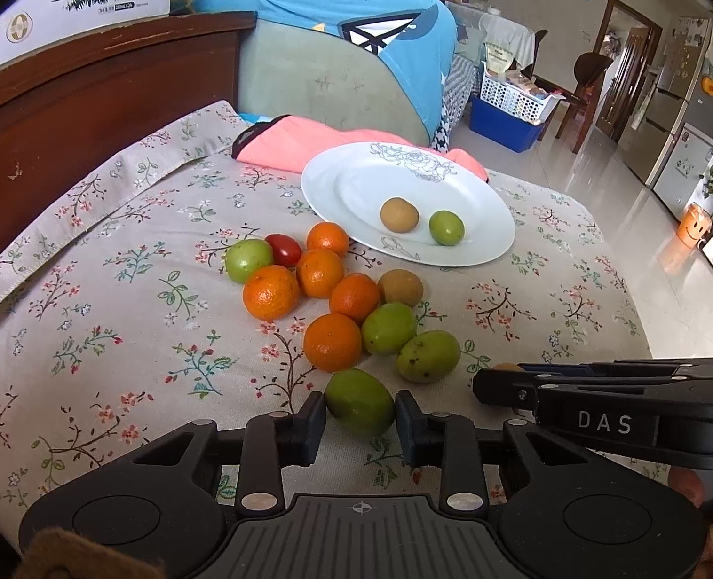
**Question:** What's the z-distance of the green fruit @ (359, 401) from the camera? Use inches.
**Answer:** 5.5 in

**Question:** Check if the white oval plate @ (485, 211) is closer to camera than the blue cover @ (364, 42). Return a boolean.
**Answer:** true

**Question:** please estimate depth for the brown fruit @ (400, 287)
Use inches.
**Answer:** 8.6 in

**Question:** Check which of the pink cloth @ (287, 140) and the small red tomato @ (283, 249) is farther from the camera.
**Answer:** the pink cloth

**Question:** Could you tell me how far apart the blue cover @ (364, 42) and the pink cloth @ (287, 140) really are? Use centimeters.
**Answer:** 20.2 cm

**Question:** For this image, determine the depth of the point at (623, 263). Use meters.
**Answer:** 1.126 m

